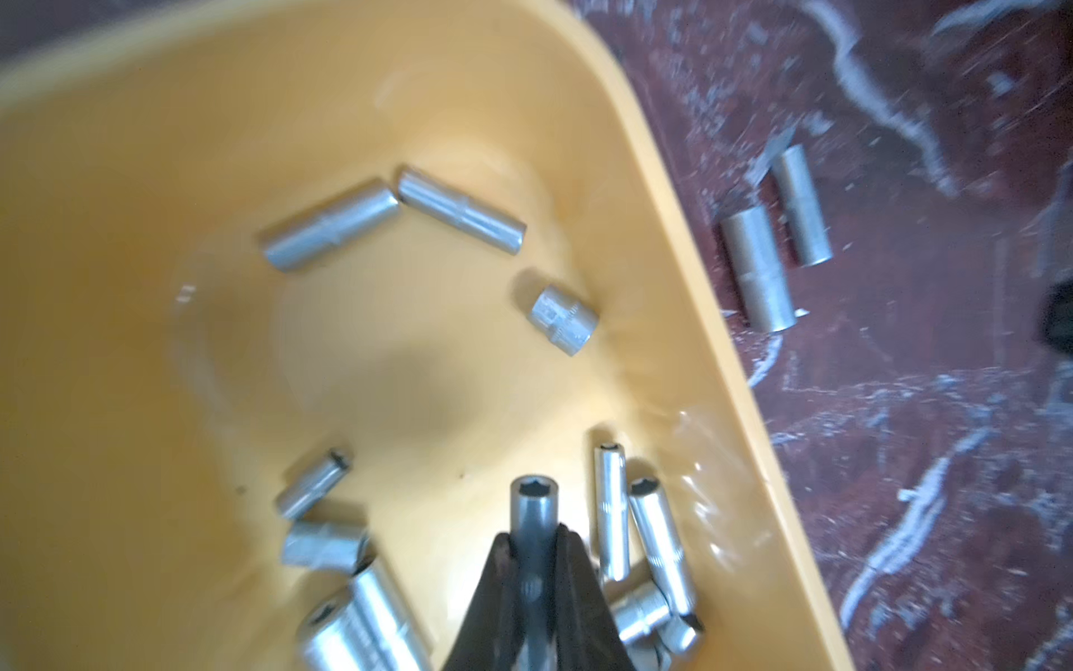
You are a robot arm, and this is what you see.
Question: If a waterline drawn on the image rose steadily from its bottom edge, which of the short socket at column 568, row 322 or the slim long socket at column 612, row 509 would it reach last?
Answer: the short socket

Question: With y measured downward from the top of the image, whose center has the lower y number, the slim long socket at column 612, row 509 or the short socket at column 568, row 322?
Answer: the short socket

